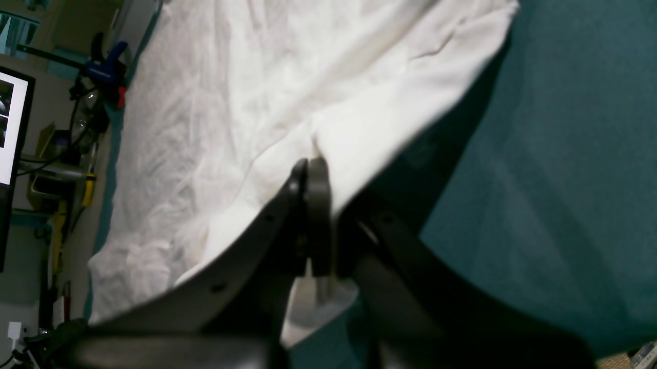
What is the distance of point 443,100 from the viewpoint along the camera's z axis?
0.101 metres

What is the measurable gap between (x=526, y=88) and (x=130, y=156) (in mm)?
591

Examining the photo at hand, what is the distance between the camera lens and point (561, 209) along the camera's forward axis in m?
0.088

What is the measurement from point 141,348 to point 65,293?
103.1cm

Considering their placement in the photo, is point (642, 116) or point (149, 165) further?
point (149, 165)

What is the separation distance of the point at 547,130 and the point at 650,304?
56 mm

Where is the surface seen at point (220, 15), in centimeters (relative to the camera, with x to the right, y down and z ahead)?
(-12.0, -18.8, 30.9)

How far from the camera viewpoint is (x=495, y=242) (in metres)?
0.100

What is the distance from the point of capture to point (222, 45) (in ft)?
0.953

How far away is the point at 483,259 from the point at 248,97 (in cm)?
20.9

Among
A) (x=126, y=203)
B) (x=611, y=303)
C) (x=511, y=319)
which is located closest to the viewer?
(x=511, y=319)

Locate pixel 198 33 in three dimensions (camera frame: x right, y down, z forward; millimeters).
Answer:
(-166, -193, 356)

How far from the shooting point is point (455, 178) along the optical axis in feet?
0.374

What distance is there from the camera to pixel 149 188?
38.9 cm

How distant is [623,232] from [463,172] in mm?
49

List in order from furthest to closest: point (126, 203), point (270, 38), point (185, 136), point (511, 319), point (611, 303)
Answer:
point (126, 203) > point (185, 136) > point (270, 38) > point (611, 303) > point (511, 319)

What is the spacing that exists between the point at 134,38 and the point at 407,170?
850 mm

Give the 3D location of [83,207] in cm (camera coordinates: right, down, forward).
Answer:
(-68.3, 6.3, 77.6)

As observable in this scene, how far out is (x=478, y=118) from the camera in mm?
111

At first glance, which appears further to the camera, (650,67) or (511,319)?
(650,67)

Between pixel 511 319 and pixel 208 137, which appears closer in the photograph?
pixel 511 319

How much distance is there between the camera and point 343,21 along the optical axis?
17.3 cm

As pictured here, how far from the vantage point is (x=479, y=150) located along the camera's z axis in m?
0.110
